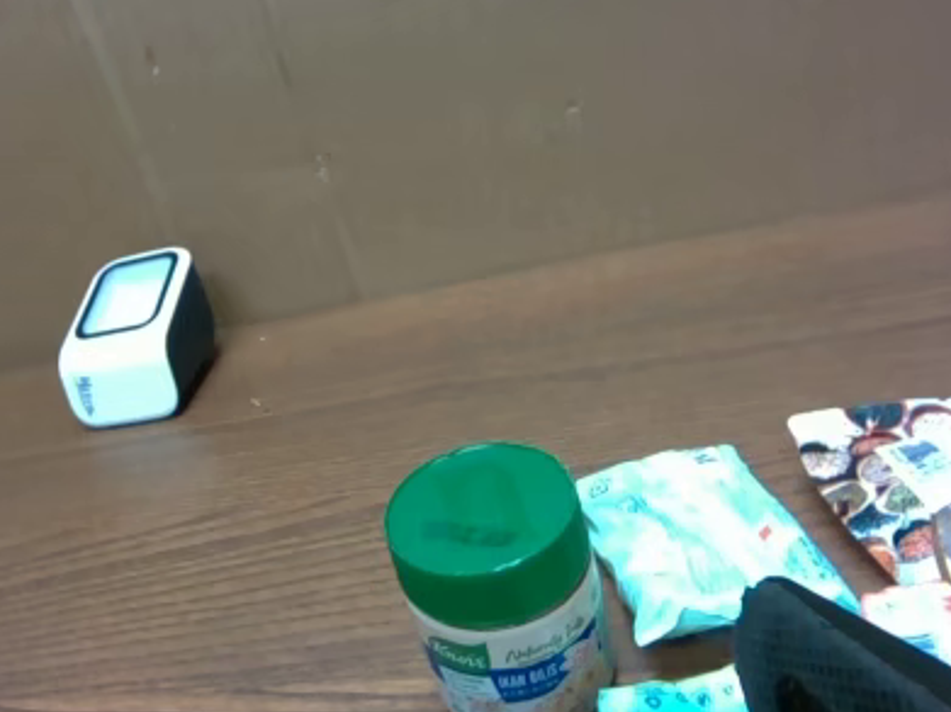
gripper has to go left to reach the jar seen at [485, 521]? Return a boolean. false
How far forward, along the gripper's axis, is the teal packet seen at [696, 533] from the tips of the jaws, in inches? 6.7
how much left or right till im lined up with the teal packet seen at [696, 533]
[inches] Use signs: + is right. +5.0
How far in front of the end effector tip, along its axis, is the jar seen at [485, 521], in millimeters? 135
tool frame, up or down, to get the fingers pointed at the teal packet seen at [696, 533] down
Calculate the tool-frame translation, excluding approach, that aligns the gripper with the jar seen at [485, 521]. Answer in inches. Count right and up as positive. [+1.5, -3.7]
